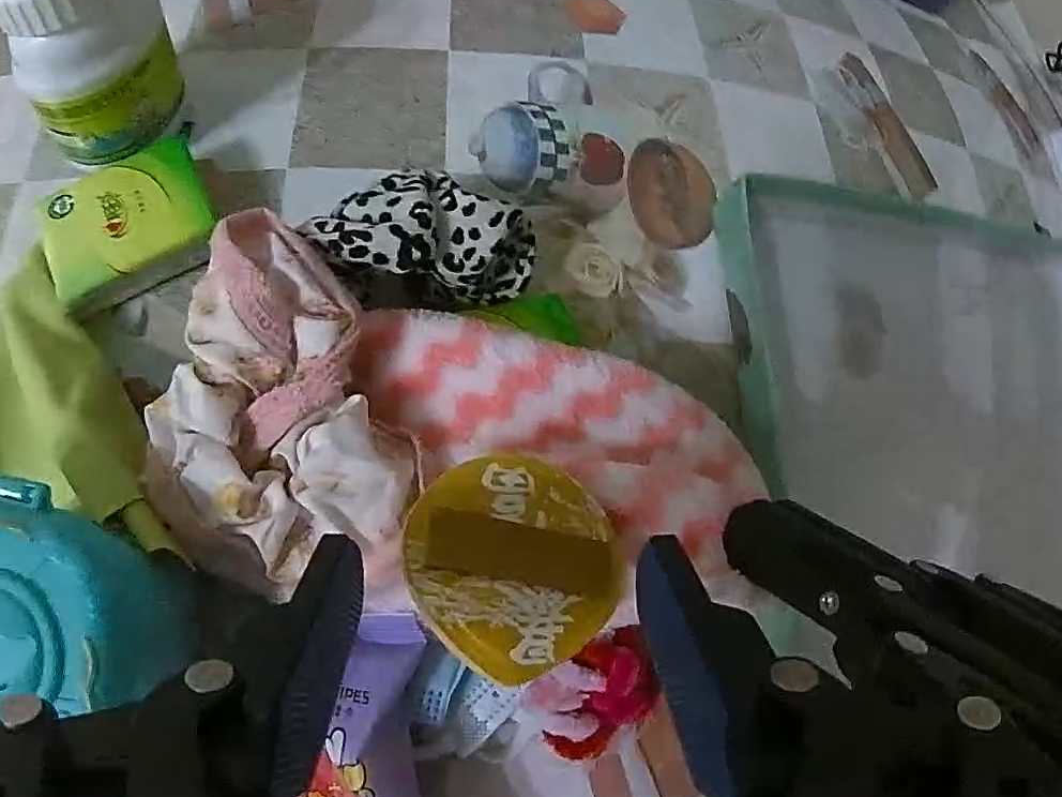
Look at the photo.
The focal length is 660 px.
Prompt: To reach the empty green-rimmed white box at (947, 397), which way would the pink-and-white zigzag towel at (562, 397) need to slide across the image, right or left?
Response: right

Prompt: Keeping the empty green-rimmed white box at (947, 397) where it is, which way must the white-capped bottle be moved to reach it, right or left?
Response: right

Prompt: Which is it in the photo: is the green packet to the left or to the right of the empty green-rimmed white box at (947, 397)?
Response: left

